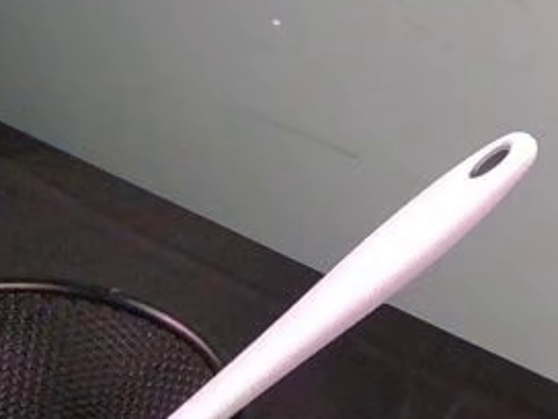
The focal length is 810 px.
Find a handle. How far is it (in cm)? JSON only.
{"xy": [431, 222], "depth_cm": 17.7}
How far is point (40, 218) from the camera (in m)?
0.41
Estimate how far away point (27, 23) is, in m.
0.82
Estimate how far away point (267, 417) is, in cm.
34.4
